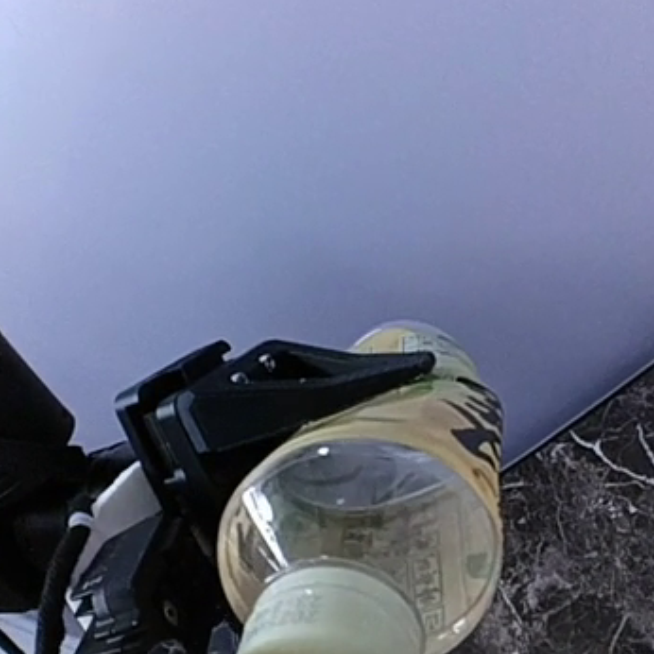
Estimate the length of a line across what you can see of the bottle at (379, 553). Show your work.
Real size ≈ 5.7 cm
Edge pixels: (260, 467), (476, 623)
Apparent size = √((476 − 260)² + (623 − 467)²) = 266 px
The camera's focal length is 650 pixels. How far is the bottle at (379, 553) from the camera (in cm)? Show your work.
Depth = focal length × real size ÷ apparent size = 650 × 5.7 ÷ 266 = 13.9 cm
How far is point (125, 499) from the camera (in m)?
0.20
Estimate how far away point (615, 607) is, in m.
0.47
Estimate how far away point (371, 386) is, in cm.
20.2
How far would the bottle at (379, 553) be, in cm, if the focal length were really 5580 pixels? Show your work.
Depth = focal length × real size ÷ apparent size = 5580 × 5.7 ÷ 266 = 119.6 cm
